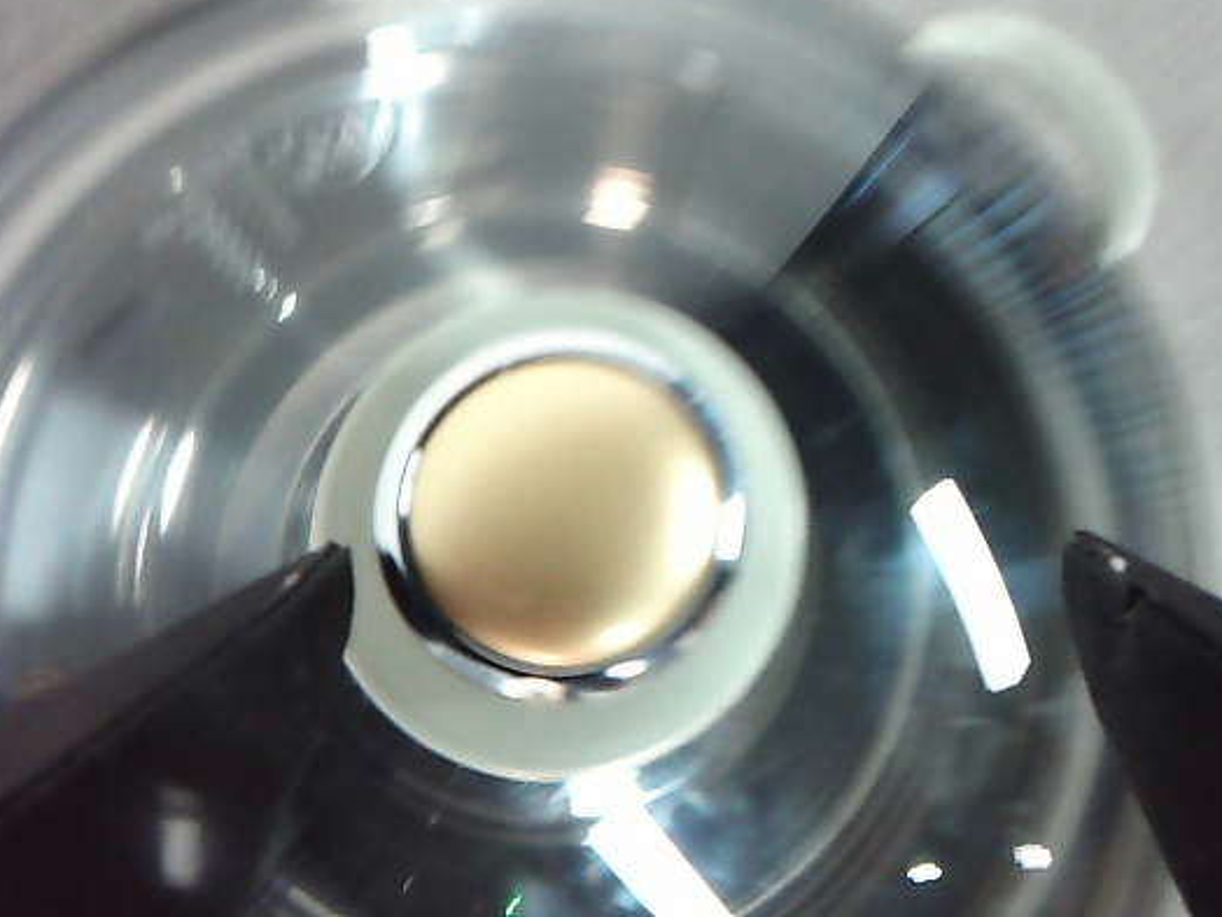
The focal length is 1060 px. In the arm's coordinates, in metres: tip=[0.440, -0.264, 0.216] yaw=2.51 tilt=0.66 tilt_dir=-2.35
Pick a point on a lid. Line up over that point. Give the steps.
Lid: pixel (462, 222)
Where the gripper would land: (699, 581)
Offset right in the picture ≈ -0.047 m
Offset up in the picture ≈ 0.091 m
Picture right, in the arm's axes = (cos(yaw), sin(yaw)) = (cos(2.51), sin(2.51)) = (-0.807, 0.590)
Picture up, in the arm's axes = (-sin(yaw), cos(yaw)) = (-0.590, -0.807)
Move = offset right * picture right + offset up * picture up = -0.047 * (-0.807, 0.590) + 0.091 * (-0.590, -0.807) = (-0.016, -0.101) m
Goal = tip + move = (0.440, -0.264) + (-0.016, -0.101) = (0.424, -0.365) m
Length of the move = sqrt((-0.016)^2 + (-0.101)^2) = 0.102 m
Lined up before moving (within 0.02 m)? 0.102 >= 0.02, so no
